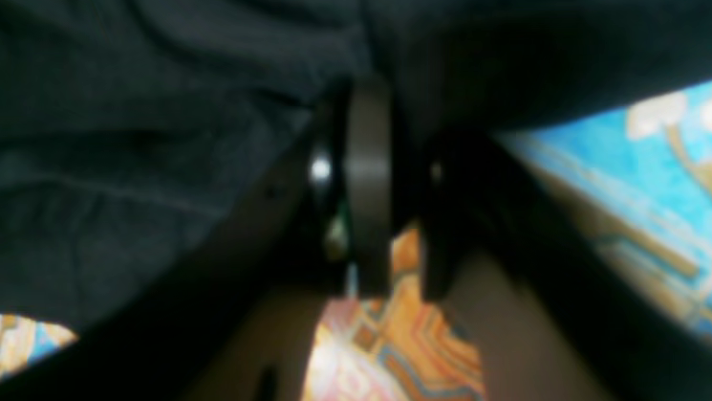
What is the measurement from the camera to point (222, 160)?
16.9 cm

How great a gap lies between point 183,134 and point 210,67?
0.025 metres

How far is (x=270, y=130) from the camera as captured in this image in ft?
0.519

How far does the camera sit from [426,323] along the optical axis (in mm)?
164

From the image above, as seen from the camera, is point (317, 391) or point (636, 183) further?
point (317, 391)

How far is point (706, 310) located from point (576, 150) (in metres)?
0.048

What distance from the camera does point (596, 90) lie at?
0.371 feet

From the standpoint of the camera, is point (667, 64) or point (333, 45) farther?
point (333, 45)

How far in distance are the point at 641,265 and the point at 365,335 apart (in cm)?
8.8

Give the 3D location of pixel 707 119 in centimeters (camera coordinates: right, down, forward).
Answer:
(8.0, -1.8, 11.2)

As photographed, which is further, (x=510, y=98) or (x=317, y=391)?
(x=317, y=391)

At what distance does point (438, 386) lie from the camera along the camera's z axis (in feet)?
0.546

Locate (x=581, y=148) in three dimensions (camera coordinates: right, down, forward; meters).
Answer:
(0.055, -0.013, 0.123)

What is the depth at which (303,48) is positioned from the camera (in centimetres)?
15.0

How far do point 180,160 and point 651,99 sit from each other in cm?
14.1

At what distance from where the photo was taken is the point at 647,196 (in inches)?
4.85

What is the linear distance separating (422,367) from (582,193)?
0.247 feet

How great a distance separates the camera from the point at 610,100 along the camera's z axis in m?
0.114

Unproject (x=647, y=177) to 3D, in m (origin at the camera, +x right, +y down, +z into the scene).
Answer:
(0.071, -0.006, 0.122)

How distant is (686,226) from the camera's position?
12.0cm
